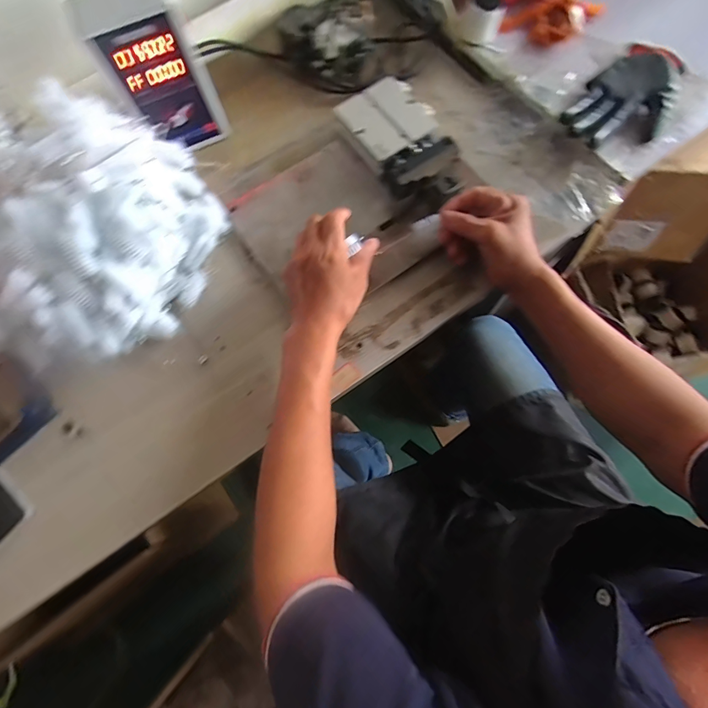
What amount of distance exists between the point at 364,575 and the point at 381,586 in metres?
0.024

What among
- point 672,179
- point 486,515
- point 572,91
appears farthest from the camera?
point 672,179

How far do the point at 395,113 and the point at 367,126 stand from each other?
4.6 centimetres

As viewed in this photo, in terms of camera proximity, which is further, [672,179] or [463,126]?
[672,179]

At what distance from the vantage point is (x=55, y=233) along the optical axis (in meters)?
0.393

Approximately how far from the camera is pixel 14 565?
42.2 cm

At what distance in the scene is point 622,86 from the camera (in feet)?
1.689

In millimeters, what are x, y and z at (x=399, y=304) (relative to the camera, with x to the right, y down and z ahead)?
(59, -64, 495)

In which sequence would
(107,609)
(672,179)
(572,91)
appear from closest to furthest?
(572,91), (672,179), (107,609)

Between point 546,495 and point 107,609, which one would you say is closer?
point 546,495

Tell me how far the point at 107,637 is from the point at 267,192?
1141 millimetres

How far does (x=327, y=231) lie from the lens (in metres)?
0.418

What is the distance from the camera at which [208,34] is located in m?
0.583

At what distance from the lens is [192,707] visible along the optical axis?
84.4cm

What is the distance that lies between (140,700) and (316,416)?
1075 millimetres

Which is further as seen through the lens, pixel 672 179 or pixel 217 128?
pixel 672 179

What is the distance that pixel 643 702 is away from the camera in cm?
15.7

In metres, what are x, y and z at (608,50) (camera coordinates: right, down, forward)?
(0.371, -0.444, 0.558)

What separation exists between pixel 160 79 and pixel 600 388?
0.633 metres

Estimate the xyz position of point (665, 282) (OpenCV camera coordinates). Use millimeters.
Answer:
(902, -208, 1105)

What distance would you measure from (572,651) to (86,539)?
18.94 inches

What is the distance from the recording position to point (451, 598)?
39.9 centimetres

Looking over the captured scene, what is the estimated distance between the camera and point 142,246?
1.423 feet
